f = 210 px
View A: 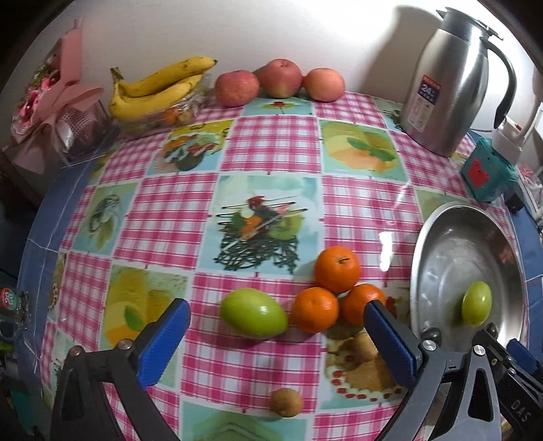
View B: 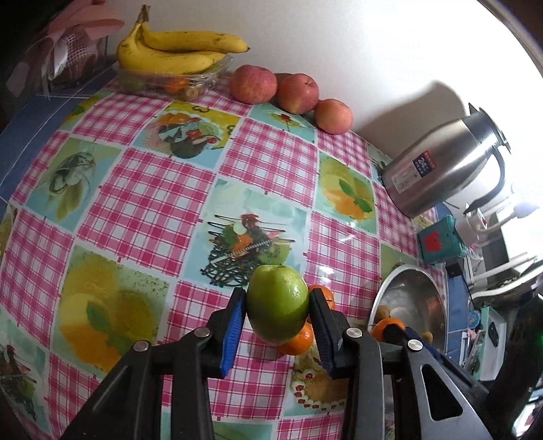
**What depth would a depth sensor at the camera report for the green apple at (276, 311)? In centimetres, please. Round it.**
10

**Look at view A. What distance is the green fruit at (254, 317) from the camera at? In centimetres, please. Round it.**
14

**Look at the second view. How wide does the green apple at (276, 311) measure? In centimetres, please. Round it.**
3

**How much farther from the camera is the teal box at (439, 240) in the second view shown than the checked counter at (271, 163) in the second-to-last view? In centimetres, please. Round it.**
6

